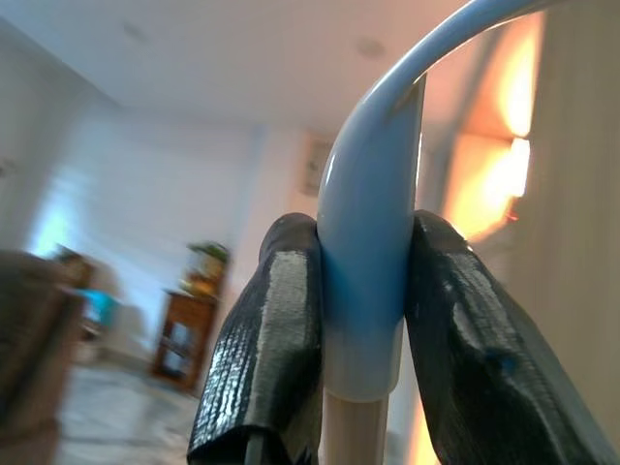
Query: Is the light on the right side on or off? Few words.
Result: It's on
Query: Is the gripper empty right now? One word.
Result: No
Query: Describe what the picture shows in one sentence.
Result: Two black gripper fingers hold a smooth, pale blue-grey curved object, with a blurry room behind that has white walls, a small brown wooden cabinet and a bright warm light on the right.
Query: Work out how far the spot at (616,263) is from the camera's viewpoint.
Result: about 83.1 cm
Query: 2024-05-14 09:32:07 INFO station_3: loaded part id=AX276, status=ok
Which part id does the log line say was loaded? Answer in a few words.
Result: AX276
